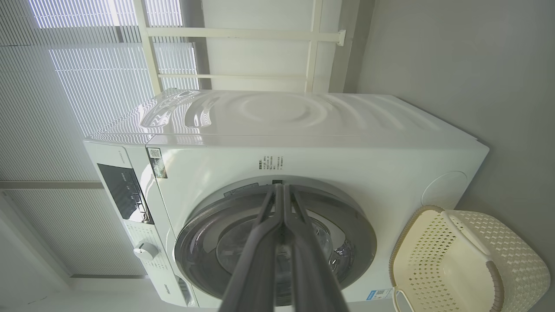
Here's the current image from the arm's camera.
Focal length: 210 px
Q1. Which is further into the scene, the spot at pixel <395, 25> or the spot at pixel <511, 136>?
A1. the spot at pixel <395, 25>

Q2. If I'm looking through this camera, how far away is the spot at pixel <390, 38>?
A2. 32.9 inches

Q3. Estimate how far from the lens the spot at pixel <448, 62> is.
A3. 22.2 inches

